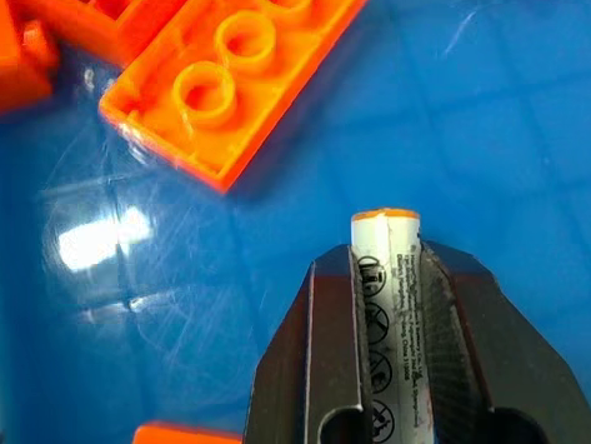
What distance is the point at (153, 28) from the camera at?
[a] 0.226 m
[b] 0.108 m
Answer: b
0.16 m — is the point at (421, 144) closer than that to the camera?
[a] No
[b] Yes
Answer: b
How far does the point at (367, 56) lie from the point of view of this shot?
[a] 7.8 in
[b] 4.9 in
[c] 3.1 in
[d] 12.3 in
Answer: b
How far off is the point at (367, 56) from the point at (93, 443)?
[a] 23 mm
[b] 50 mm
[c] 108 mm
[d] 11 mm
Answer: c
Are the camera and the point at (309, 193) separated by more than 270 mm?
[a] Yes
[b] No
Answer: b
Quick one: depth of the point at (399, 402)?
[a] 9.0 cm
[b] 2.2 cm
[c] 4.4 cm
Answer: a
